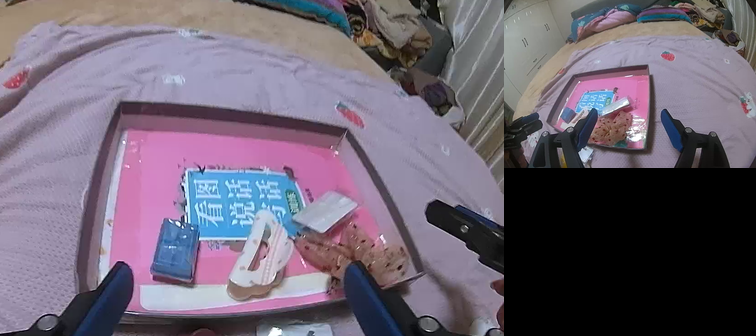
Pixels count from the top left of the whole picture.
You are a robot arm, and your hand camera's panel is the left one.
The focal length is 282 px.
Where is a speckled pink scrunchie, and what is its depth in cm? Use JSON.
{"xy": [355, 254], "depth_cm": 23.7}
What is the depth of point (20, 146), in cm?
23.7
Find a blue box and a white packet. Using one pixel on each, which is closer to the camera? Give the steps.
Blue box: at (175, 249), depth ≈ 20.0 cm
White packet: at (323, 211), depth ≈ 27.3 cm
Depths: 20.0 < 27.3
Answer: blue box
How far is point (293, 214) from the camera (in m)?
0.280
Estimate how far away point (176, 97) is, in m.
0.358
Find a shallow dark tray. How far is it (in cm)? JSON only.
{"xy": [237, 116], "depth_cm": 32.8}
